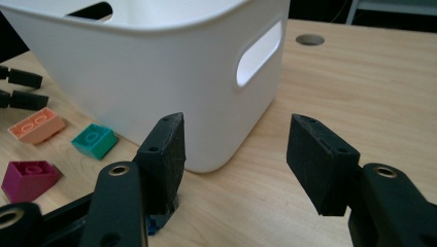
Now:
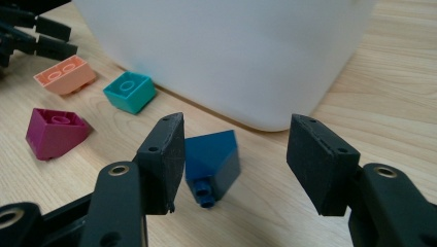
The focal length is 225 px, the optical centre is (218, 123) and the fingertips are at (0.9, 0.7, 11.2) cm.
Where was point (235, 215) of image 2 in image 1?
[172, 240]
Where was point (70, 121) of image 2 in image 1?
[42, 170]
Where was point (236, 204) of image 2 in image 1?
[173, 230]
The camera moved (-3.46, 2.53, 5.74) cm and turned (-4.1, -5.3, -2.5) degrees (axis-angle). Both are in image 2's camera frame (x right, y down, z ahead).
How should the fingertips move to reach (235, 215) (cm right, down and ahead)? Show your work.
In image 1: (172, 240)
Lens distortion: small
With the camera's turn undone = (172, 240) rotated by (4.1, 5.3, 2.5) degrees = (190, 217)
Shift in x = 190 - 235 = -45 px
Pixels from centre = 190 - 218 = -28 px
Depth = (focal length * move right - pixels from centre * move ahead) / shift = (225 * (-3.46) - (-28) * 5.74) / (-45) = (-778.5 - (-160.72)) / (-45) = -617.78 / (-45) = 13.7 cm
Right of the camera = (x - centre x) * depth / focal length = (235 - 218) * 13.7 / 225 = 1.0 cm
Down from the camera = (y - centre y) * depth / focal length = (215 - 123) * 13.7 / 225 = 5.6 cm
From the fingertips = (right, down, depth) - fingertips = (1.0, 5.6, 13.7) - (0.9, 0.7, 11.2) = (0.1, 4.9, 2.5) cm
Between the fingers? no
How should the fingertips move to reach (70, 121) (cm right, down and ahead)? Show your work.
In image 1: (42, 170)
Lens distortion: small
With the camera's turn undone = (42, 170) rotated by (4.1, 5.3, 2.5) degrees = (74, 144)
Shift in y = 144 - 121 = 23 px
Pixels from centre = 144 - 123 = 21 px
Depth = (focal length * move down - pixels from centre * move ahead) / shift = (225 * 2.53 - 21 * 5.74) / 23 = (569.25 - 120.54) / 23 = 448.71 / 23 = 19.5 cm
Right of the camera = (x - centre x) * depth / focal length = (70 - 218) * 19.5 / 225 = -12.8 cm
Down from the camera = (y - centre y) * depth / focal length = (121 - 123) * 19.5 / 225 = -0.2 cm
From the fingertips = (right, down, depth) - fingertips = (-12.8, -0.2, 19.5) - (0.9, 0.7, 11.2) = (-13.7, -0.9, 8.3) cm
Between the fingers? no
